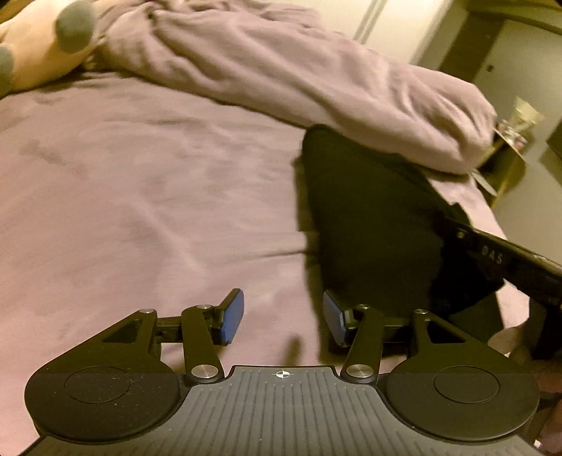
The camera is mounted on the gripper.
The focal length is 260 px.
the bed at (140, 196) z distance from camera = 223 millimetres
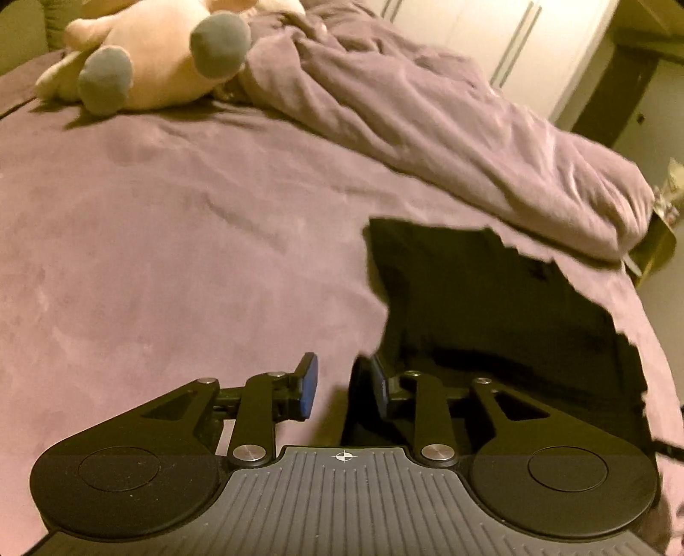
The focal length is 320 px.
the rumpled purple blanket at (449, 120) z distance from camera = 481 millimetres
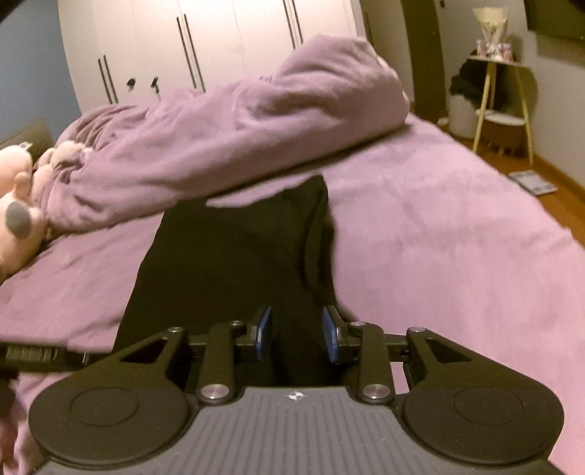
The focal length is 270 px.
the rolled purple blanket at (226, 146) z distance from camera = 431 millimetres
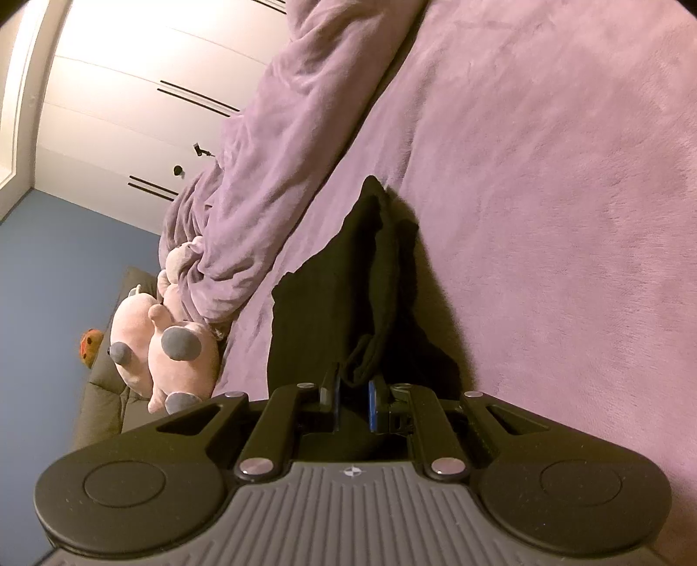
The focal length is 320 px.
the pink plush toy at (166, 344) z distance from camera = 718 millimetres
